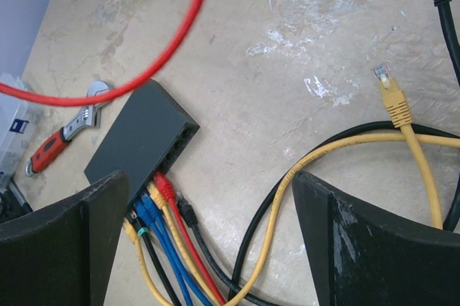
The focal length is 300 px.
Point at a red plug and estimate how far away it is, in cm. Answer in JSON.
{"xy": [164, 186], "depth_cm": 32.4}
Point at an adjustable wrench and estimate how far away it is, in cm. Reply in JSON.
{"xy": [85, 120], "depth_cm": 44.4}
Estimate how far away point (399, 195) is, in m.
0.21
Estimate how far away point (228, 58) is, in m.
0.32
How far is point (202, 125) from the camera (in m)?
0.33
